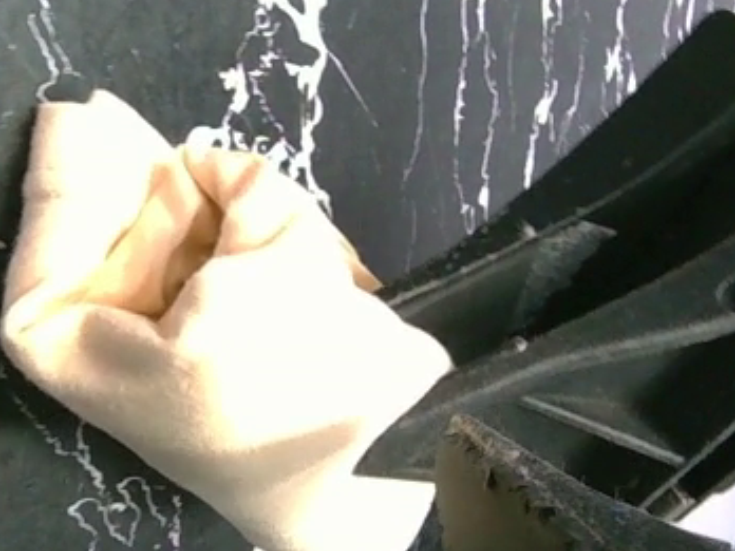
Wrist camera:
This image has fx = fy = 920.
Question: Report the depth value at the surface at x=383, y=212. (in centimetres) Digits only.
Answer: 25.5

Question: I want to know how far the surface at x=197, y=414 is from the camera. (in centimetres) Digits only.
Answer: 14.2

Question: As seen in the photo, which lies farther from the camera: the surface at x=529, y=134 or the surface at x=393, y=24?
Answer: surface at x=529, y=134

Question: Need the camera-distance difference: the surface at x=374, y=96 minus the surface at x=687, y=336. (in centimetres) Digits only.
Answer: 6.3

Question: If you measured straight from the surface at x=383, y=212 to the surface at x=687, y=336 with a ruler, what would you get in centimetres? Digits only.
Answer: 9.7

Question: Please report the distance between the lens and the surface at x=279, y=5. (in centimetres) Digits only.
Answer: 20.2

